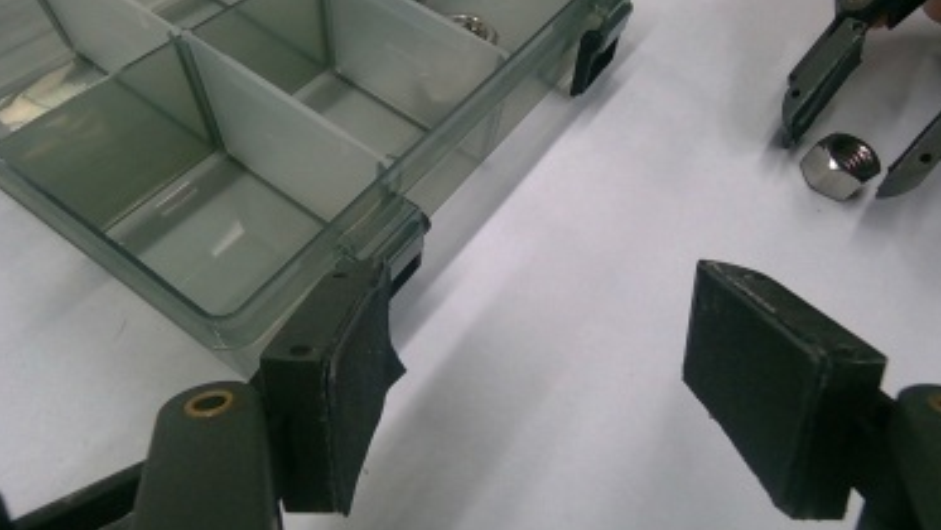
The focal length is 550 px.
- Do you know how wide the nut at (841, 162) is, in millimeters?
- around 22 mm
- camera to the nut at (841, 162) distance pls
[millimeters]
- around 188 mm
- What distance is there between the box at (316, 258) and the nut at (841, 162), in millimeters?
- around 180 mm
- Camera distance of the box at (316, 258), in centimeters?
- around 10.8 cm
